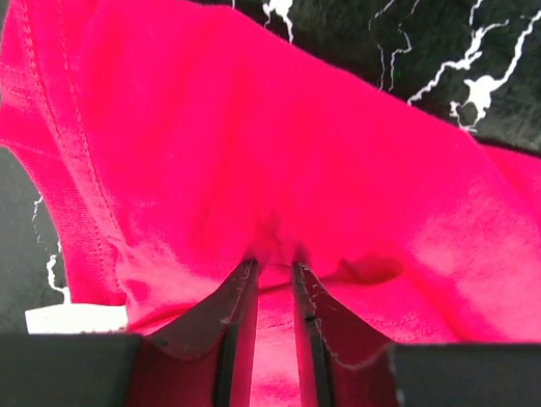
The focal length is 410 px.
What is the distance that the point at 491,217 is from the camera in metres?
0.12

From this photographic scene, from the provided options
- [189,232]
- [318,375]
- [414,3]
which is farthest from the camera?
[189,232]

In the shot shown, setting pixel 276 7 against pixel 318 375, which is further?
pixel 276 7

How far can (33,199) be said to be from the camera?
0.15 meters

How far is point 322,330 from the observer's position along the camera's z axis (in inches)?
3.22

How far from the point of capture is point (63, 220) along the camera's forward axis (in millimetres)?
147

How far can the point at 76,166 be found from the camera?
12.0 cm

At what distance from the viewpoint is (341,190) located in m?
0.13

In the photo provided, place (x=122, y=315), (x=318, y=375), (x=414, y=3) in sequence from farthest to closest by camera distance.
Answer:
(x=122, y=315), (x=414, y=3), (x=318, y=375)

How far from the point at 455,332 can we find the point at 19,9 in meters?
0.17

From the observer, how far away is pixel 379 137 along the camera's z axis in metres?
0.12

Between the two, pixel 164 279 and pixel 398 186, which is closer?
pixel 398 186

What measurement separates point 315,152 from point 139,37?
59 mm

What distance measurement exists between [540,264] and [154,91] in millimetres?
133

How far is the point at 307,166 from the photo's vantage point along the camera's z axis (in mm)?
127

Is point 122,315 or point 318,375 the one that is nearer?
point 318,375

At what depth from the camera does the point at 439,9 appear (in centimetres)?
11.1

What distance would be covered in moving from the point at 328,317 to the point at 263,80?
0.227ft

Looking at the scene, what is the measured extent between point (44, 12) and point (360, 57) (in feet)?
0.28

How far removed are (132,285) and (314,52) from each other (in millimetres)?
104

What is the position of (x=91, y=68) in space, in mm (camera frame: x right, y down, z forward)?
(-47, -36, 109)

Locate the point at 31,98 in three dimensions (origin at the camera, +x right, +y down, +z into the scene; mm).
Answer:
(-68, -30, 118)

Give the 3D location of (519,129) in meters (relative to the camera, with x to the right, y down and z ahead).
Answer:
(0.077, -0.023, 0.123)
